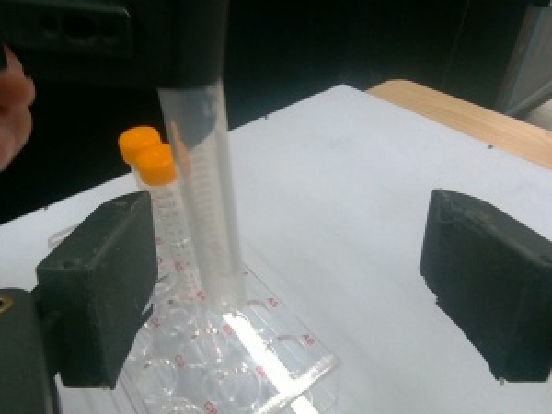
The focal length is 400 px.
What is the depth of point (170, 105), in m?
0.090
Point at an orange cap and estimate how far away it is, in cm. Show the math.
Location: (153, 162)
Endpoints: (150, 148), (159, 184)
Size in the image = √((159 − 150)² + (184 − 148)²) = 37 px
Physical size ≈ 1.7 cm
Depth = focal length × physical size / size in the image = 400 × 1.7 / 37 = 18.4 cm
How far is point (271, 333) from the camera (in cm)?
17.3
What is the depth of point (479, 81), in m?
1.312
